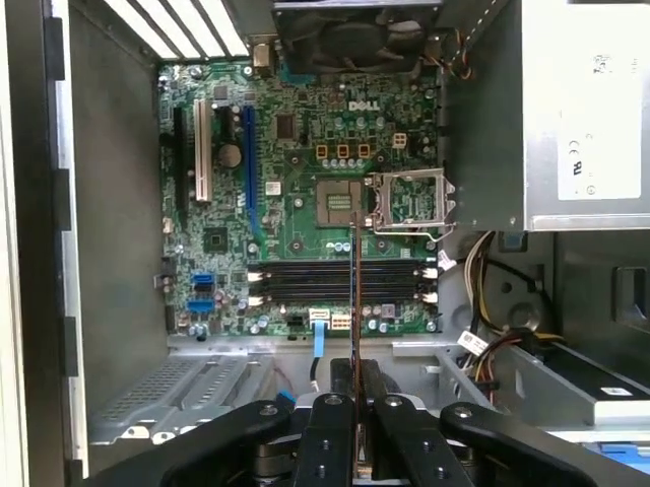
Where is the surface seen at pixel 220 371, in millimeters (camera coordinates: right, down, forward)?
(-85, 101, 325)

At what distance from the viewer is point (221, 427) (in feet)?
0.326

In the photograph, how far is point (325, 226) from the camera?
0.354 m

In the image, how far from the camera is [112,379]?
280mm

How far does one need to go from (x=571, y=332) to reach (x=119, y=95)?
0.402 m

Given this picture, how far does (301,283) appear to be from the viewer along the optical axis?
1.159ft

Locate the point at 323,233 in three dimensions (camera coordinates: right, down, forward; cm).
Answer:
(-0.2, -1.2, 35.6)

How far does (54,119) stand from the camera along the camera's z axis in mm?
202

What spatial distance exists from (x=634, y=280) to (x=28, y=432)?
329 millimetres

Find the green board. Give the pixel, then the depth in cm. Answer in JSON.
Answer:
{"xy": [304, 202], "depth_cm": 35.5}

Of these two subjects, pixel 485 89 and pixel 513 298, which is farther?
pixel 513 298

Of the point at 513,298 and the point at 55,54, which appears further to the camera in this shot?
the point at 513,298

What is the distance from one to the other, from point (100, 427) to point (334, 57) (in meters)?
0.277

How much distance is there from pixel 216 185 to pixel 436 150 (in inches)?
7.68

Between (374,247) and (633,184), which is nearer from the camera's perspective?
(633,184)

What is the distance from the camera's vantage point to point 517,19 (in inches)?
8.29

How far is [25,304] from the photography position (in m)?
0.202

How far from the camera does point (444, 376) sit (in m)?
0.348
